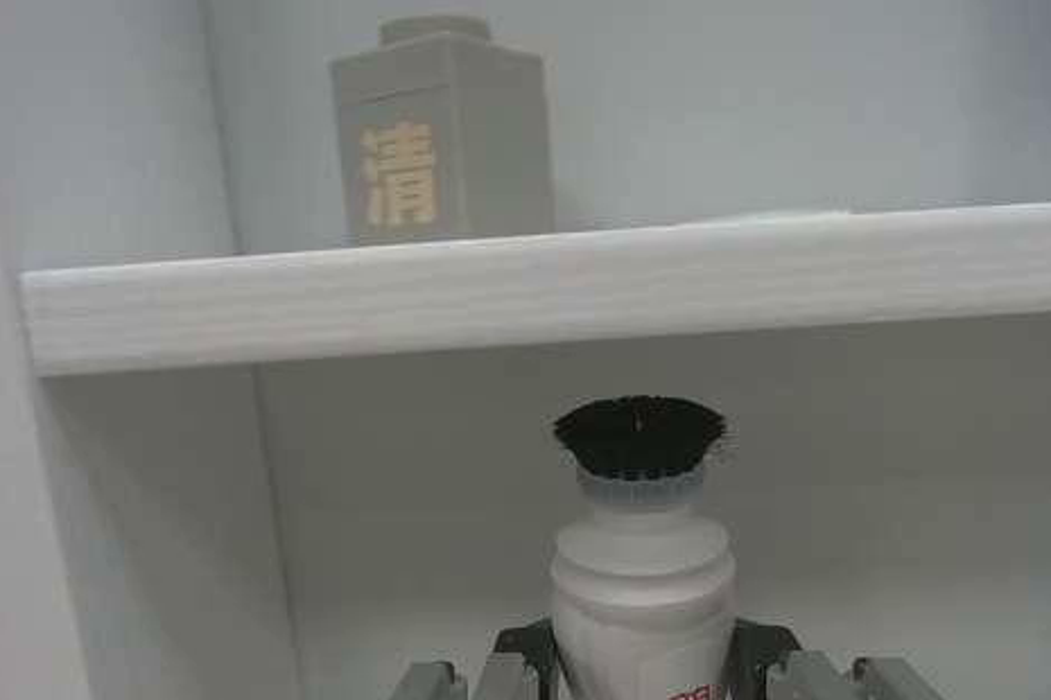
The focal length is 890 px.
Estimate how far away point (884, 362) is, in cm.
23.7
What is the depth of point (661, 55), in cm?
21.9
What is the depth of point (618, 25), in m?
0.218
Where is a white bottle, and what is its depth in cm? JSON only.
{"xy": [643, 572], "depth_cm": 17.6}
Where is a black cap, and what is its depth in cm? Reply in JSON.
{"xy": [627, 452], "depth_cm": 17.4}
